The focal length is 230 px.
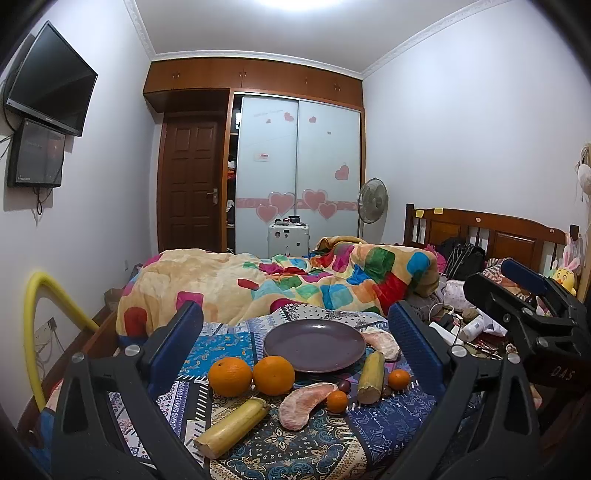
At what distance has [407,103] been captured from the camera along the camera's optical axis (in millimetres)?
1658

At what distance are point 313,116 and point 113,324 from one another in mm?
2494

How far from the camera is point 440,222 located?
4.740ft

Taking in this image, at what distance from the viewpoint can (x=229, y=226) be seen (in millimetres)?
2243

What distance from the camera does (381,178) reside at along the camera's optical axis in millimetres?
2197

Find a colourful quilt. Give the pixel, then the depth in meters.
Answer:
[296,281], 0.905 meters

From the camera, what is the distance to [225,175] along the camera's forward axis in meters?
2.069

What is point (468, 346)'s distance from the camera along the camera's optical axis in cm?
58.6

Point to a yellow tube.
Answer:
(29,318)

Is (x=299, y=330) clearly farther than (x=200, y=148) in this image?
No

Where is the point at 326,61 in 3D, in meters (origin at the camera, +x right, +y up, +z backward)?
(0.351, 2.084, -2.055)

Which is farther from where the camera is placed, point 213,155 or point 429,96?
point 213,155

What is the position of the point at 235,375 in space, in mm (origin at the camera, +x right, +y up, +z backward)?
(-84, -189, -263)

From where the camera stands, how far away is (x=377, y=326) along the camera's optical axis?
48.3cm

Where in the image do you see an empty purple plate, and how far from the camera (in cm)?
(314,345), 41.3 cm

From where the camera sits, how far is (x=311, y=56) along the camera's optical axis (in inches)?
78.04

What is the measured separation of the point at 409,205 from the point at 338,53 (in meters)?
1.838

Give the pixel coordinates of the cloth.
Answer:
(296, 443)

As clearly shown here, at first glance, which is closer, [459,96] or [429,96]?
[459,96]

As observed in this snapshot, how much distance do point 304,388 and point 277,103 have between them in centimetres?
250.6

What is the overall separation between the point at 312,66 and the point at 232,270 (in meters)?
2.477
